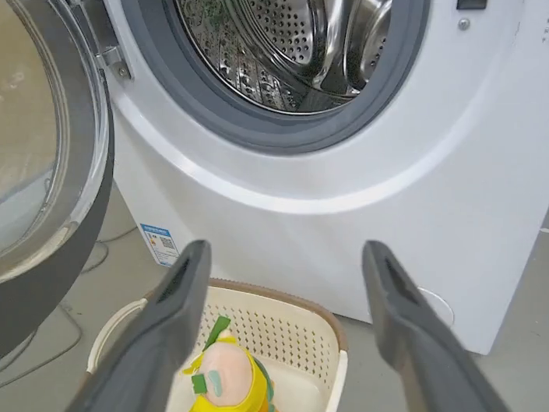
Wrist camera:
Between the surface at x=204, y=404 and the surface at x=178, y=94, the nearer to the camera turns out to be the surface at x=204, y=404.
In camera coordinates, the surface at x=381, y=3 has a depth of 26 inches.
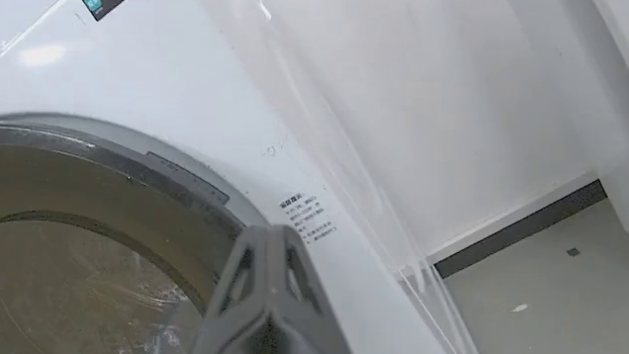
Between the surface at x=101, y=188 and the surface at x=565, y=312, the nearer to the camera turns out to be the surface at x=101, y=188.
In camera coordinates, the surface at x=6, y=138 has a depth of 14 inches.
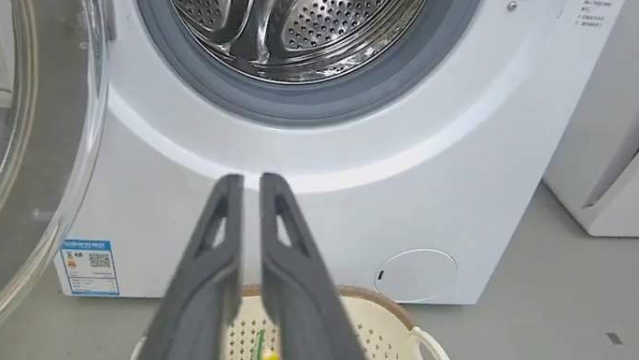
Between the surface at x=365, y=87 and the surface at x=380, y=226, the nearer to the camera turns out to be the surface at x=365, y=87.
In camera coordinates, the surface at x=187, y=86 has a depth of 19 inches.
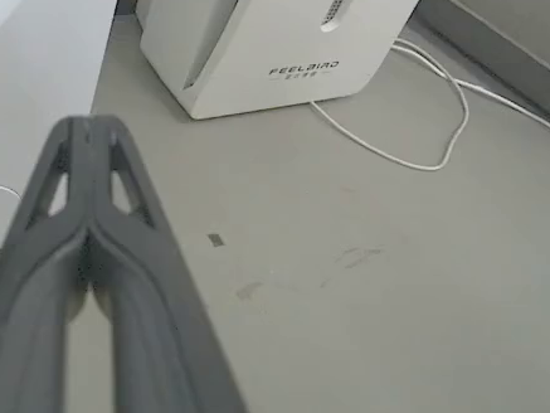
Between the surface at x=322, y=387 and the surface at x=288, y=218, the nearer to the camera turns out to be the surface at x=322, y=387.
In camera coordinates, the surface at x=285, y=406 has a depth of 28 inches.
